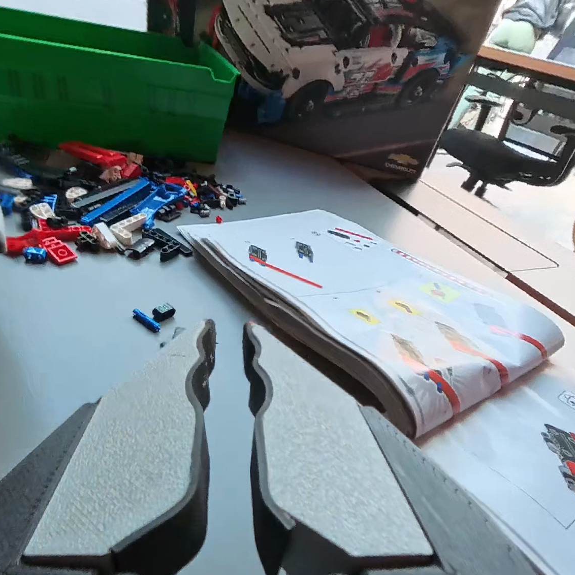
Prompt: What depth does the camera see the spot at pixel <150, 320> at (mm)? Reply in plain English.
Response: 267 mm from the camera.

Prompt: I need to know: is the spot at pixel <78, 3> nearer the camera than the spot at pixel <460, 175> is?
Response: Yep

Prompt: Can you tell how far the spot at pixel <367, 6> is from the camera (mm)? Reply in plain English.
Response: Depth: 627 mm.

Prompt: I wonder if the spot at pixel <217, 306> is further away from the camera than the spot at pixel <534, 180>.
Response: Nope

Prompt: I need the actual distance from the spot at pixel <534, 180> to the spot at pixel <217, 306>, not the on-screen one. I need it in mm. Reply in plain English.
Response: They're about 2466 mm apart.

Prompt: What's the camera's distance to the spot at pixel <210, 509> (mm)? Reply in plain English.
Response: Estimated at 171 mm.

Prompt: how far between the spot at pixel <78, 3> and the spot at pixel <460, 175>
I need it in mm. Reply in plain English.
Response: Somewhere around 2629 mm.

Prompt: How far is it from the spot at pixel <367, 6> over to the spot at pixel <150, 320> (mm)? Reply in plain English.
Response: Best guess: 547 mm.

